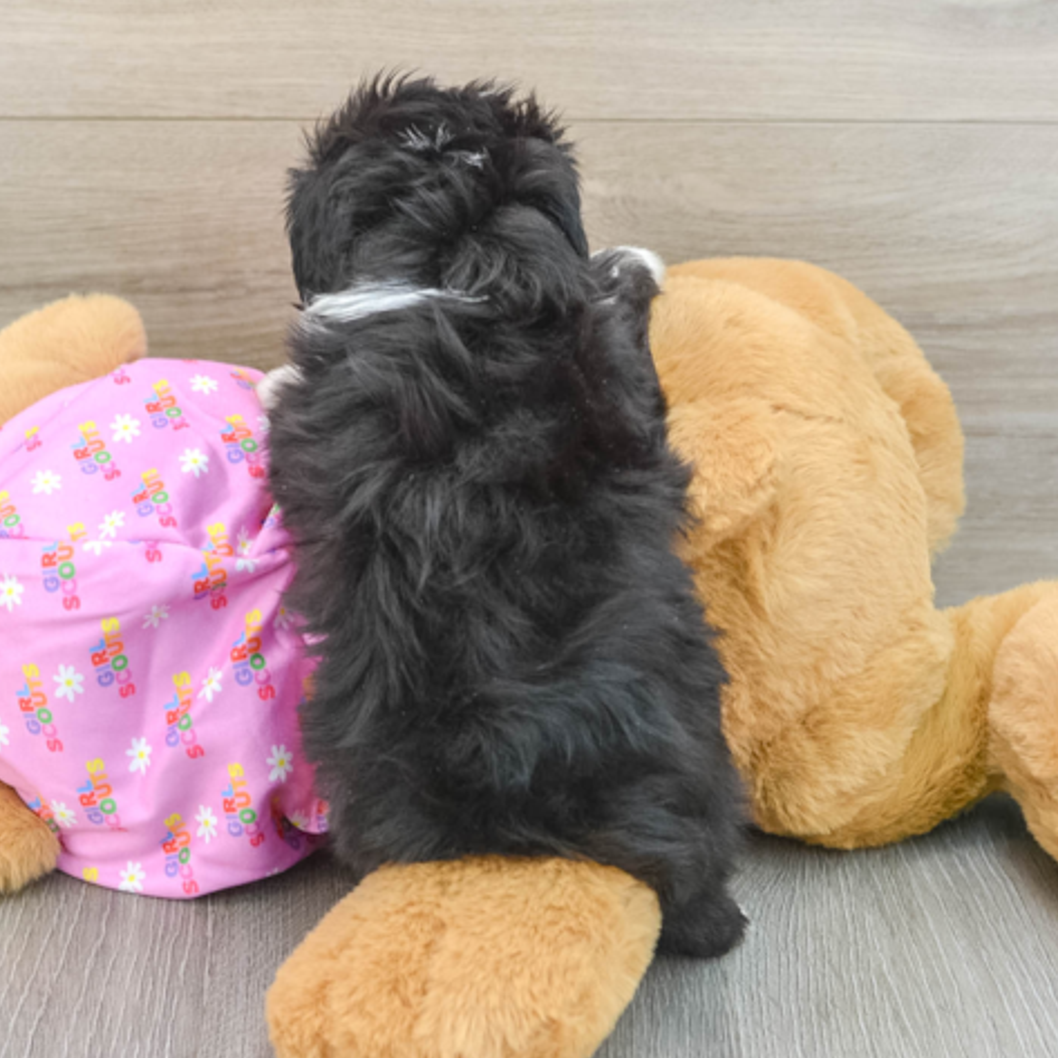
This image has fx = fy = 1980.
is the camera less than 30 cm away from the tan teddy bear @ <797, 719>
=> no
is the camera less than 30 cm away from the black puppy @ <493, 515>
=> no
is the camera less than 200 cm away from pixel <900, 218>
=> yes
